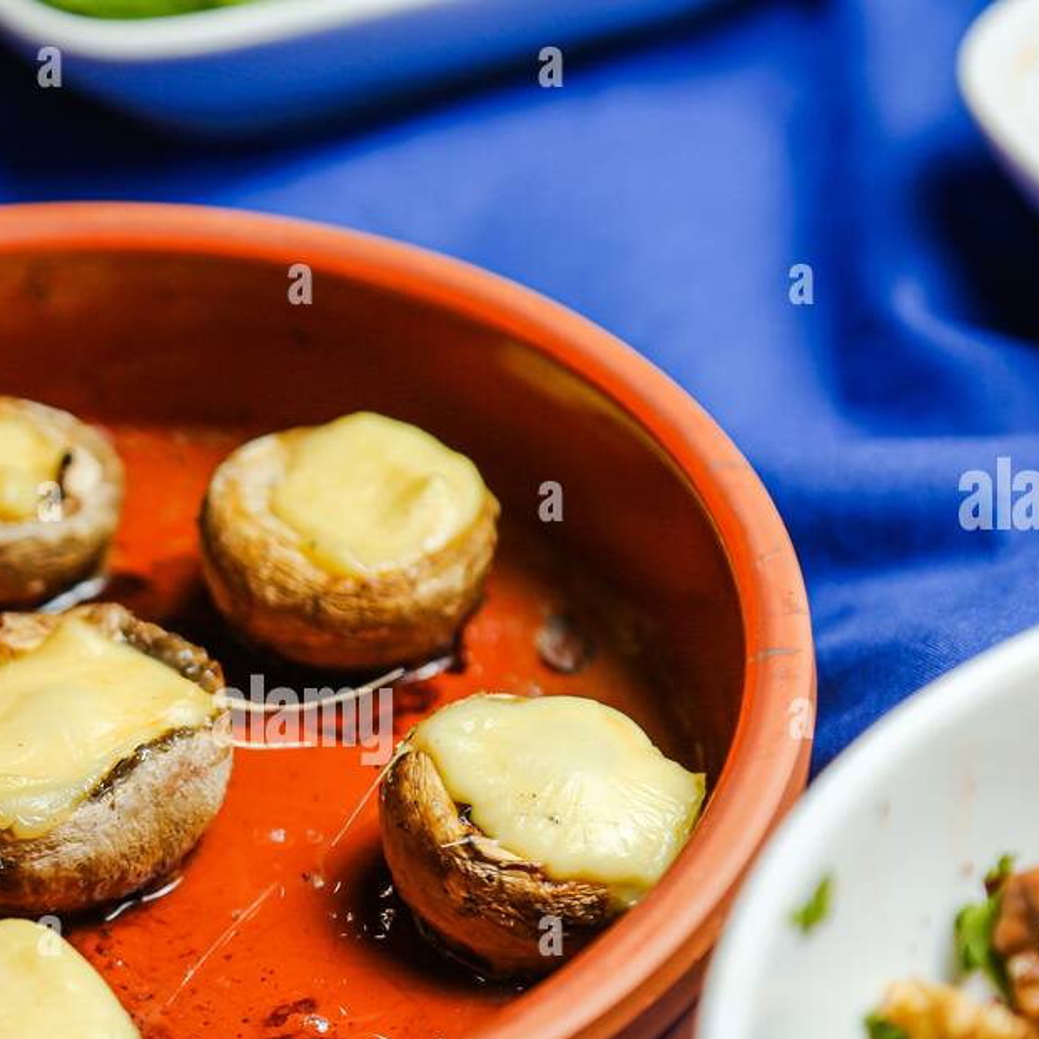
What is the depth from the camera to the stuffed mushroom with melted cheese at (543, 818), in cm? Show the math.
Opposite edges: (378, 802), (705, 802)
Physical size parallel to the image plane ≈ 4.1 cm
Size in pixels = 705 - 378 = 327 px
Focal length ≈ 3250 px
Distance from the camera = focal length * physical size / size in pixels = 3250 * 4.1 / 327 = 40.7 cm
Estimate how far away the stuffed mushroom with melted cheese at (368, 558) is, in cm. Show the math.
Opposite edges: (200, 537), (499, 537)
Physical size parallel to the image plane ≈ 4.1 cm
Size in pixels = 499 - 200 = 299 px
Distance from the camera = focal length * physical size / size in pixels = 3250 * 4.1 / 299 = 44.6 cm
